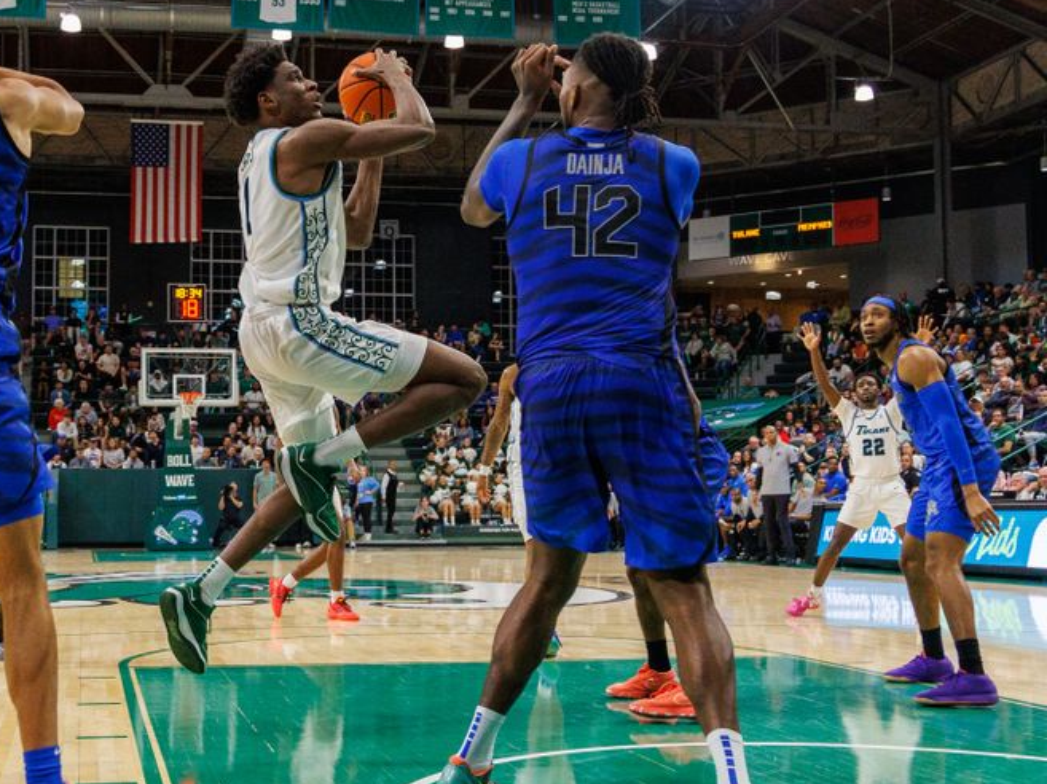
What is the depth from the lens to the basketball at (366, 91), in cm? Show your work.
Opposite edges: (360, 54), (380, 120)
Physical span across the line of sight ≈ 30.7 cm
Apparent span = √((380 - 360)² + (120 - 54)²) = 69 px
Focal length ≈ 1260 px
Depth = focal length · physical span / apparent span = 1260 · 30.7 / 69 = 560.6 cm
